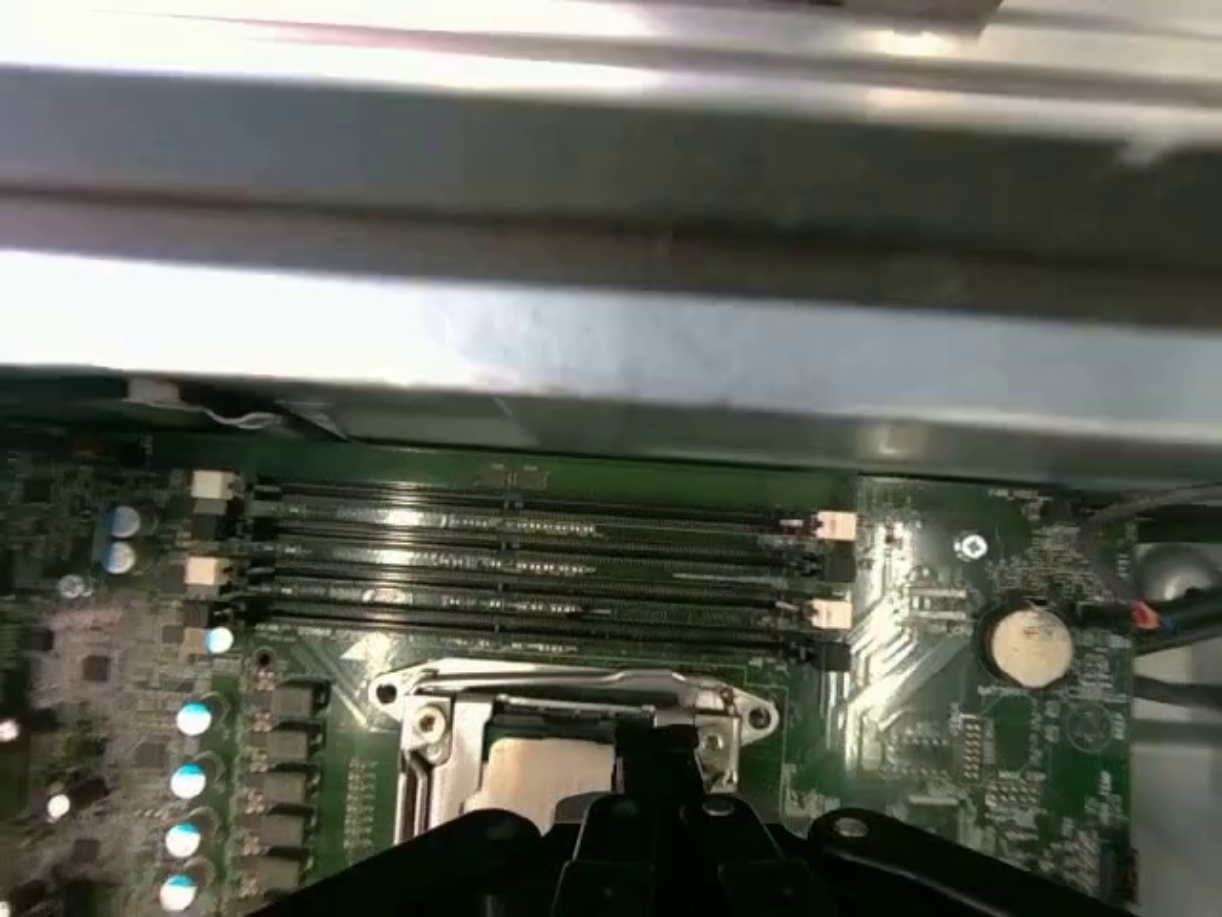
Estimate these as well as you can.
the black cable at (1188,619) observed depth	20.0 cm
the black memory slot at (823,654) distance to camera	17.3 cm
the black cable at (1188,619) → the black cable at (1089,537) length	3.9 cm
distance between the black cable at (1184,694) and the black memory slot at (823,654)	11.7 cm
